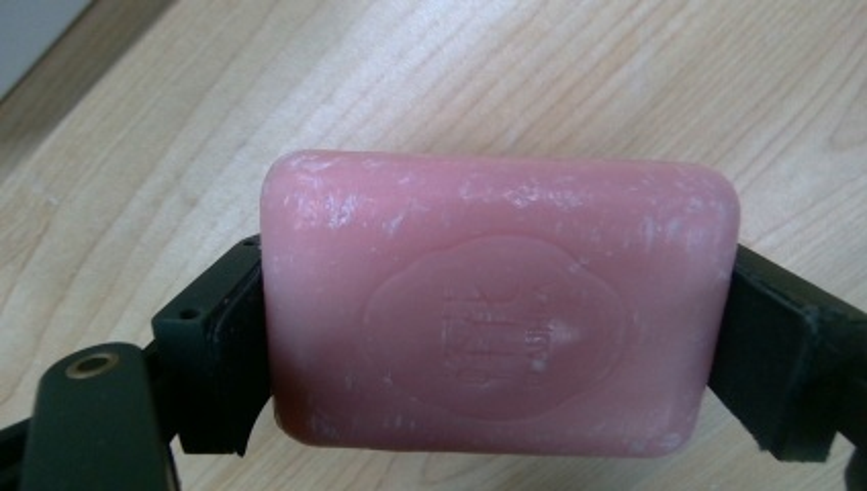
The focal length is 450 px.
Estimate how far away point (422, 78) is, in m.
0.117
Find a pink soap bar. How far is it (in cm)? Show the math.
Pixel: (495, 291)
Edges: (267, 297), (721, 312)
Size in pixels = √((721 - 267)² + (312 - 297)²) = 454 px
Actual size ≈ 7.7 cm
Depth = focal length × actual size / size in pixels = 450 × 7.7 / 454 = 7.6 cm
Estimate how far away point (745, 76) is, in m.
0.115
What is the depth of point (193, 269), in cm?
12.8
